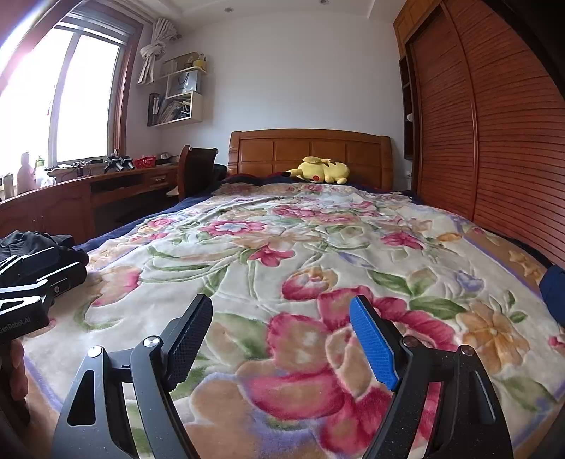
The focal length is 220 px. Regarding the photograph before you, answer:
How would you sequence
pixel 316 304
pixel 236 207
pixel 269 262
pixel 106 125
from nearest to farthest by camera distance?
pixel 316 304
pixel 269 262
pixel 236 207
pixel 106 125

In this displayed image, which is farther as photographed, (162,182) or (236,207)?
(162,182)

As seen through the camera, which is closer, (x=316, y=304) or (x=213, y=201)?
(x=316, y=304)

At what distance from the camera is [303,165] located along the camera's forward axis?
1.64 metres

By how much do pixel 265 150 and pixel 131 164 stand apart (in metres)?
1.14

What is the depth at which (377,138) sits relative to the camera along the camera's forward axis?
1.66m

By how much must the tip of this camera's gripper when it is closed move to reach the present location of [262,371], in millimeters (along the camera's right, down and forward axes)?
(-20, 89, 63)

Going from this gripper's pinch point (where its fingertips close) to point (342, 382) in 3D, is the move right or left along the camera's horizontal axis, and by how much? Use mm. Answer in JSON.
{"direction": "right", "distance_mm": 56}

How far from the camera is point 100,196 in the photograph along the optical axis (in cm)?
101.4

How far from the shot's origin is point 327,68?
155.6cm

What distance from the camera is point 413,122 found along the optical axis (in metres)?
1.28

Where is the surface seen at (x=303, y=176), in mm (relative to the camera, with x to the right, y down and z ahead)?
(162, -502, 1634)

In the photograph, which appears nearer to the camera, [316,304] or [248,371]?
[248,371]

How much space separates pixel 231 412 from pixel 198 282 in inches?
9.92

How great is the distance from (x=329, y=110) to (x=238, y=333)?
6.519 feet

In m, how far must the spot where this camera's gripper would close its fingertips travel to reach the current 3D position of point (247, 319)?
0.17

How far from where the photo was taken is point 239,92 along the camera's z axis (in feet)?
5.76

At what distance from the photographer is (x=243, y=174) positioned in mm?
1747

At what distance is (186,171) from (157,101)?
1.26 metres

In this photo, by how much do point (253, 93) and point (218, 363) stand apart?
2.17m

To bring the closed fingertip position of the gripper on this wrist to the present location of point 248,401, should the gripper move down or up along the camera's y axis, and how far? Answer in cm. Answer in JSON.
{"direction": "down", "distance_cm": 10.1}

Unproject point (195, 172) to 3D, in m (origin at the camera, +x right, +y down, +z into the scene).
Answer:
(-0.567, -0.459, 1.348)

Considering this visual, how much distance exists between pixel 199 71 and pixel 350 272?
2278 mm

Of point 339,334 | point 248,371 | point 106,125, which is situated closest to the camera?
point 248,371

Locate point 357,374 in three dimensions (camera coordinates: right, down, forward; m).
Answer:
(0.073, 0.128, 0.181)

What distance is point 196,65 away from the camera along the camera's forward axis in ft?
5.03

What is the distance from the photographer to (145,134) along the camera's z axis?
1.73 metres
